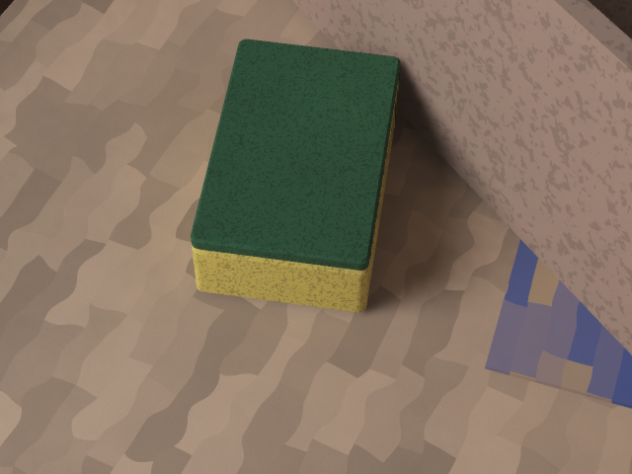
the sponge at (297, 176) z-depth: 49.9 cm
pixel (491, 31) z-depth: 46.8 cm
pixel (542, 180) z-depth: 48.8 cm
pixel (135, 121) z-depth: 55.7 cm
